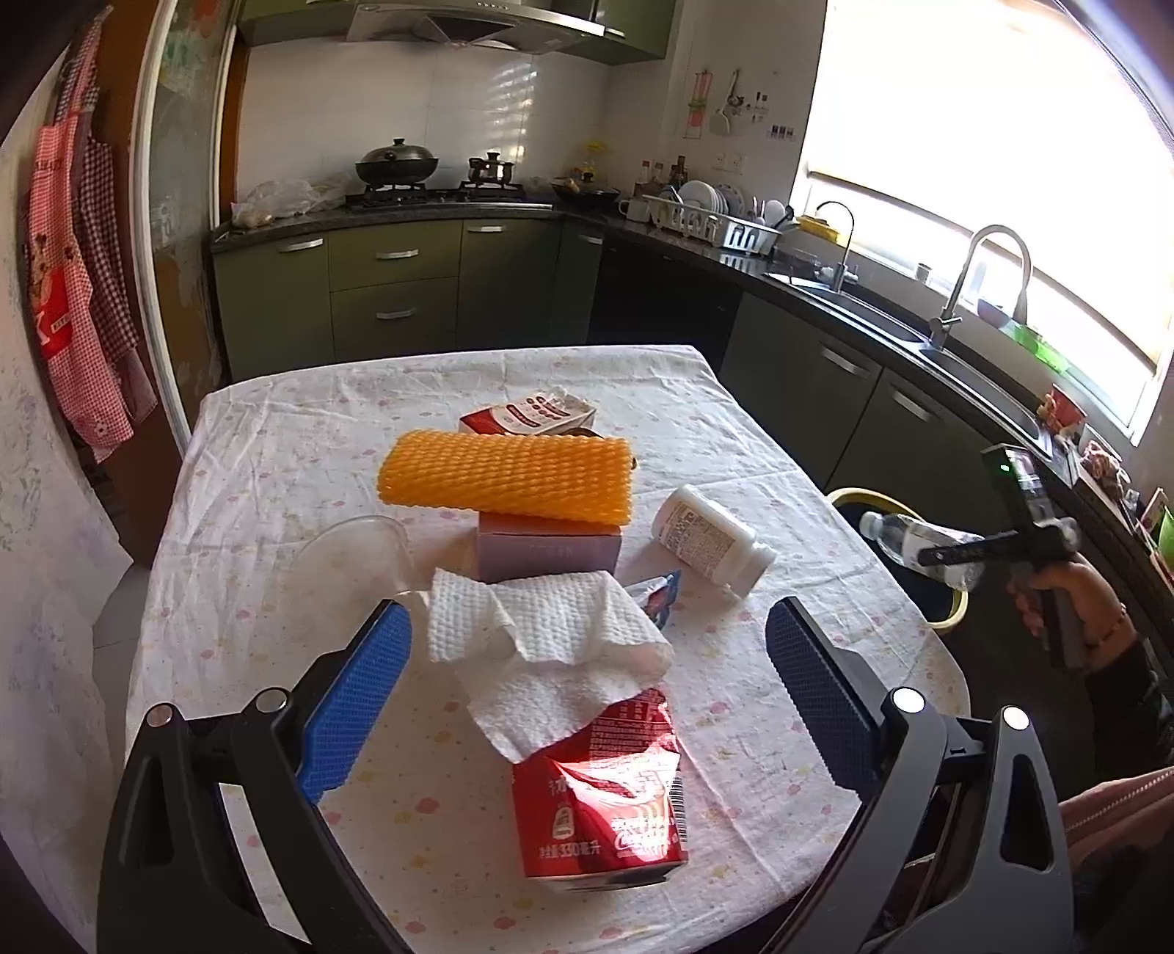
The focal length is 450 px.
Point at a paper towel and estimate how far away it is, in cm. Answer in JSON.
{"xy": [544, 646], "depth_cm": 18.1}
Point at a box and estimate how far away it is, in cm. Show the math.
Pixel: (547, 551)
Edges: (474, 546), (617, 561)
Apparent size = sqrt((617 - 474)^2 + (561 - 546)^2) = 144 px
Physical size: about 7.9 cm
Depth = focal length * physical size / apparent size = 450 * 7.9 / 144 = 24.7 cm
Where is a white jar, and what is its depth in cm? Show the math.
Pixel: (712, 540)
Edges: (690, 570), (731, 514)
Apparent size = sqrt((731 - 690)^2 + (570 - 514)^2) = 69 px
Physical size: about 4.7 cm
Depth = focal length * physical size / apparent size = 450 * 4.7 / 69 = 30.7 cm
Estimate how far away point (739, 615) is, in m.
0.289
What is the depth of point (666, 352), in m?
0.571
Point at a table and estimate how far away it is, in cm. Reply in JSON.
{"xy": [243, 456], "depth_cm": 32.3}
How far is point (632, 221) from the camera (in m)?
1.497
